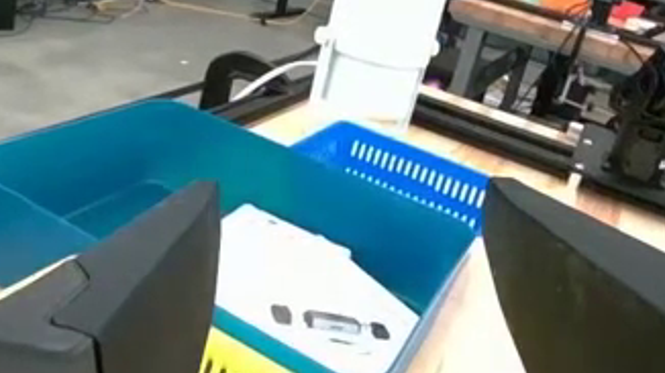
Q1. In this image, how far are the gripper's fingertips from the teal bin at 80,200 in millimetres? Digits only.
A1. 380

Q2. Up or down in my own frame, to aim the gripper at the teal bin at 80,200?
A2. down

